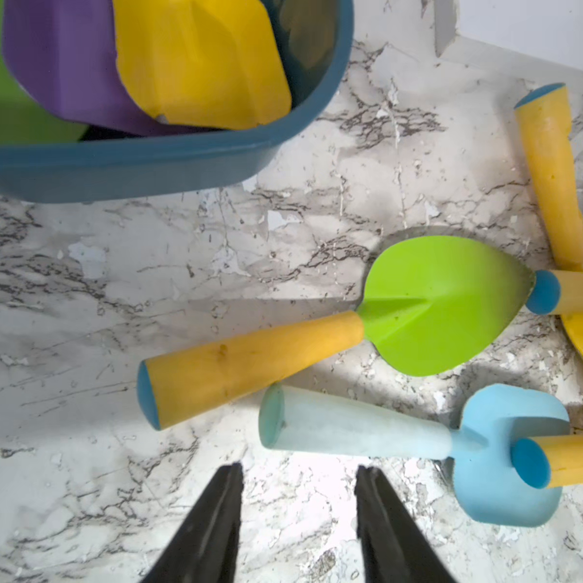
Q: Moving the yellow handle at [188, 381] toward the dark teal storage box at [13, 166]: is that a move to the left or to the right in this view?
A: left
Q: which way does the shovel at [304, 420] need to move to get to the yellow handle? left or right?
A: left
Q: If the gripper picked up the shovel, would it bring it closer to the camera or farther from the camera to place it at the dark teal storage box at [13, 166]?
A: closer
Q: From this view, does the yellow handle appear wider than 39 mm?
A: no
